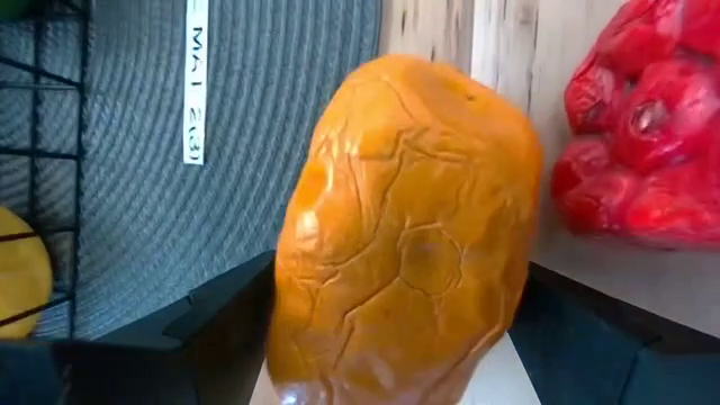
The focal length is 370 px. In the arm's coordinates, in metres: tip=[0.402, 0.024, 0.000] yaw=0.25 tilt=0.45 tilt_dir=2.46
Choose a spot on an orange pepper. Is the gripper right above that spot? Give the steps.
Orange pepper: pixel (405, 214)
Where the gripper would land: (396, 269)
Error right in the picture ≈ 0.009 m
Error up in the picture ≈ 0.017 m
Picture right, in the arm's axes = (cos(yaw), sin(yaw)) = (cos(0.25), sin(0.25)) = (0.969, 0.247)
Picture up, in the arm's axes = (-sin(yaw), cos(yaw)) = (-0.247, 0.969)
Move = error right · picture right + error up · picture up = 0.009 · (0.969, 0.247) + 0.017 · (-0.247, 0.969) = (0.005, 0.019) m
New position = tip + move = (0.402, 0.024) + (0.005, 0.019) = (0.407, 0.043) m
Distance to move = √(0.005² + 0.019²) = 0.01965 m
Lined up (within 0.02 m)? 0.01965 < 0.02, so yes
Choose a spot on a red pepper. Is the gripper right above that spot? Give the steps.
Red pepper: pixel (641, 123)
Where the gripper would land: (396, 269)
Error right in the picture ≈ 0.053 m
Error up in the picture ≈ 0.035 m
Picture right, in the arm's axes = (cos(yaw), sin(yaw)) = (cos(0.25), sin(0.25)) = (0.969, 0.247)
Picture up, in the arm's axes = (-sin(yaw), cos(yaw)) = (-0.247, 0.969)
Move = error right · picture right + error up · picture up = 0.053 · (0.969, 0.247) + 0.035 · (-0.247, 0.969) = (0.043, 0.047) m
New position = tip + move = (0.402, 0.024) + (0.043, 0.047) = (0.445, 0.071) m
Distance to move = √(0.043² + 0.047²) = 0.064 m
Lined up (within 0.02 m)? 0.064 ≥ 0.02, so no
